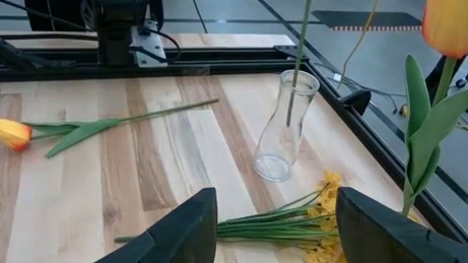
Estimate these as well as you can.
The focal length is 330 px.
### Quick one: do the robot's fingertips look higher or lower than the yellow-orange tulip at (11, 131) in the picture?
The robot's fingertips are lower in the picture.

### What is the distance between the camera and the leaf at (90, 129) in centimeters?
I'd say 45.8 centimetres.

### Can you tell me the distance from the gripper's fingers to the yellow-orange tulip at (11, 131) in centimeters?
Around 41.9 centimetres, I'd say.

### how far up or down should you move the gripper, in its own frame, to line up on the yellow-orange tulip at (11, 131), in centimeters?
It's 6.7 centimetres down in the gripper's frame.

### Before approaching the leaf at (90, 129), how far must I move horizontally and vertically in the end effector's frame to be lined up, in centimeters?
Go 23.2 centimetres to the left and 8.3 centimetres down.

